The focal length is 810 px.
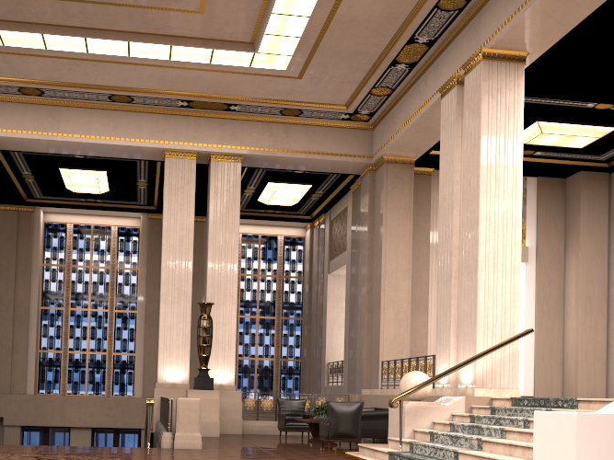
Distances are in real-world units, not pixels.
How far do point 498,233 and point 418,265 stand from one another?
6545mm

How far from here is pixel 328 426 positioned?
43.8ft

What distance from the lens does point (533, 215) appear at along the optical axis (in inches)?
797

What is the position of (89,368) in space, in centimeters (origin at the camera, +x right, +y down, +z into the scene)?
(-670, 422, 2440)

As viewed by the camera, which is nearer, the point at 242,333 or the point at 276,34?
the point at 276,34

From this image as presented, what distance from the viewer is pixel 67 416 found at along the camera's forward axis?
23.1 m

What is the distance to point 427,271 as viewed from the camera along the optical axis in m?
19.4

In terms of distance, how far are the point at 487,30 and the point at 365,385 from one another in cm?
845

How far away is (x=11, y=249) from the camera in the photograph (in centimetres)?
2401

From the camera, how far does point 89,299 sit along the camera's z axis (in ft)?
81.4

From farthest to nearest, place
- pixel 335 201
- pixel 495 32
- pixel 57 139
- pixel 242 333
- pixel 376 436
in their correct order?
1. pixel 242 333
2. pixel 335 201
3. pixel 57 139
4. pixel 376 436
5. pixel 495 32

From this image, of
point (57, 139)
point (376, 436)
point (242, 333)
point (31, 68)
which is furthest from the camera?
point (242, 333)

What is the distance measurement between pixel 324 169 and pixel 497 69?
23.6 feet

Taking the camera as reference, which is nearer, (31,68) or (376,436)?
(376,436)

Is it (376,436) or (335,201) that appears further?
(335,201)

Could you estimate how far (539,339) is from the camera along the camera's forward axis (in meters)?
19.6

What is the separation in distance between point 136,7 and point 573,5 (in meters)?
7.05

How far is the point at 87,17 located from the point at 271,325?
13.1 metres

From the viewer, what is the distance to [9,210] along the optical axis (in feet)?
79.5

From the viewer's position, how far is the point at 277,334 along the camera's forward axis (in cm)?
2577

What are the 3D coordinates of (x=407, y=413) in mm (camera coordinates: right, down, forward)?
(1517, 2741, 12029)

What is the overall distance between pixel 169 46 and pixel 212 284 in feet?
17.4

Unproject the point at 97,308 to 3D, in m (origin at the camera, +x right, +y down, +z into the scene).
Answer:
(-6.51, 2.40, 24.81)
